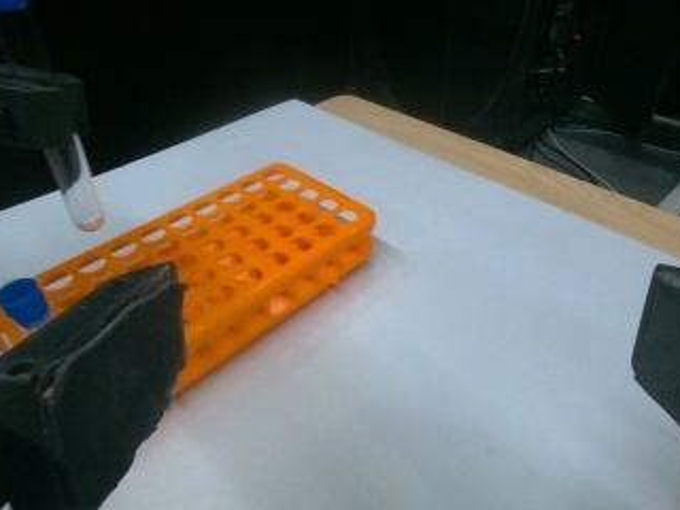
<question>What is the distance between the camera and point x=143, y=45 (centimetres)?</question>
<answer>104.9</answer>
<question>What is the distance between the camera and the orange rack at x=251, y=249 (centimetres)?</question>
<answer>33.3</answer>
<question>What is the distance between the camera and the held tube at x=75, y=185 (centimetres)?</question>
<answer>20.7</answer>
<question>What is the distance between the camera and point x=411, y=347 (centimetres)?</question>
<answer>31.4</answer>
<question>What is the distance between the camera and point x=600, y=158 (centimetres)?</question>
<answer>168.8</answer>
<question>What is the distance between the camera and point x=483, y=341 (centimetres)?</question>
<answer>31.4</answer>
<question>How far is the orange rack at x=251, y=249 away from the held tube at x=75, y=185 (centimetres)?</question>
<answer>13.9</answer>
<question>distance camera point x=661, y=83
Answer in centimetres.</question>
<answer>134.9</answer>
